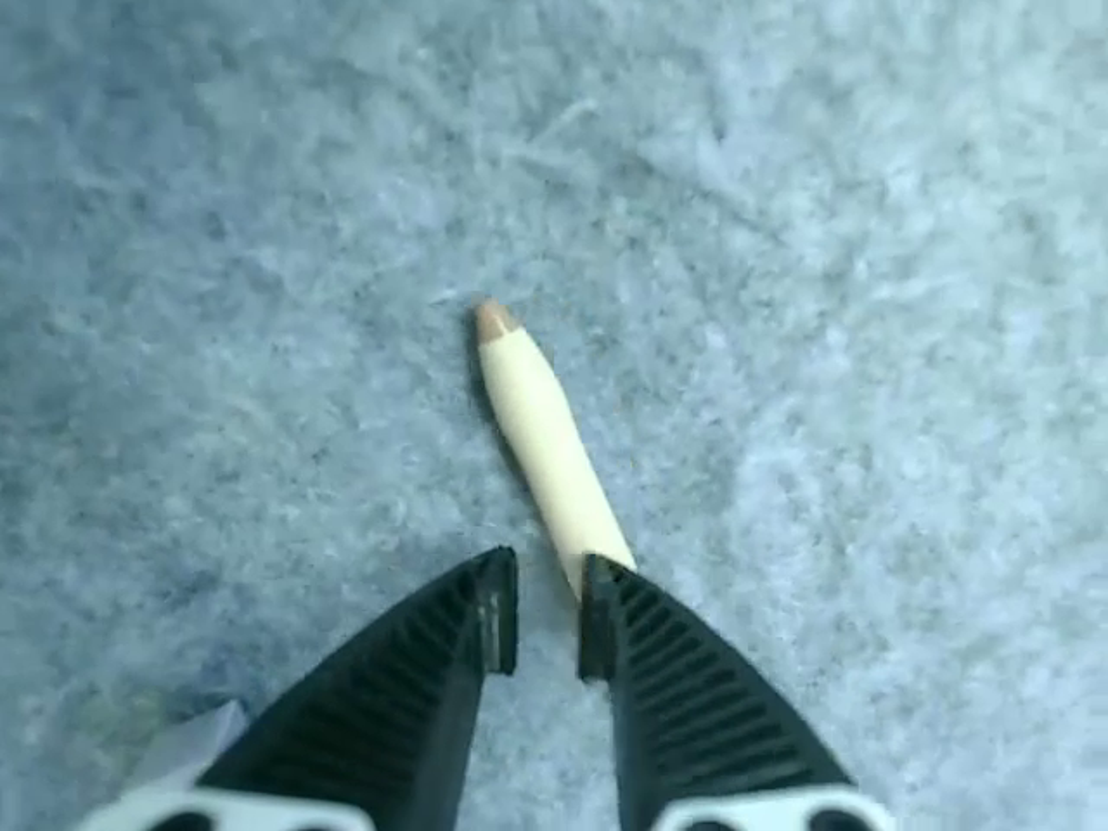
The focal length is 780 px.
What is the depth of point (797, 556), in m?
0.135
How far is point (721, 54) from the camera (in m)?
0.111
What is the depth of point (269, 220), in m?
0.114
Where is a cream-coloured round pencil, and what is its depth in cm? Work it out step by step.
Position in the image: (528, 399)
Opposite edges: (484, 304), (596, 553)
Apparent size = √((596 - 484)² + (553 - 304)²) = 273 px
Physical size ≈ 4.4 cm
Distance = focal length · physical size / apparent size = 780 · 4.4 / 273 = 12.6 cm
